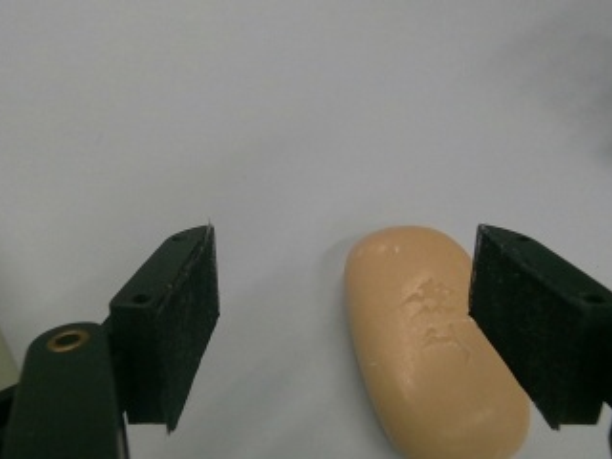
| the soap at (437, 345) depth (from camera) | 14.5 cm |
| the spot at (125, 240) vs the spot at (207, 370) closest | The spot at (207, 370) |
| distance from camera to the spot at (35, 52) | 25.0 cm |
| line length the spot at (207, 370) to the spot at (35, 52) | 22.7 cm |
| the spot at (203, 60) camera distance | 25.6 cm |
